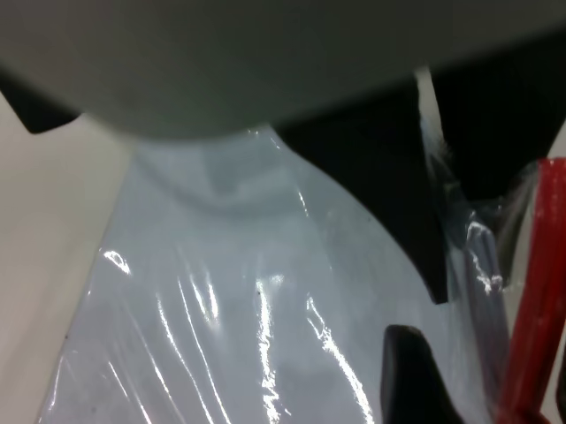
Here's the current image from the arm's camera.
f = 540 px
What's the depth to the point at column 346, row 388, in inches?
The camera is 9.3 inches from the point at column 346, row 388.
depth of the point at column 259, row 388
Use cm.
That's 24.1 centimetres.
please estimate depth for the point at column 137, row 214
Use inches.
It's about 10.0 inches away.
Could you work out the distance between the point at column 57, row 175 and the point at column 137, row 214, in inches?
1.7 inches or so.
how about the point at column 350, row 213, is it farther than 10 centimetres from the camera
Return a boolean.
True
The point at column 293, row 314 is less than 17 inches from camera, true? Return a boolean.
True
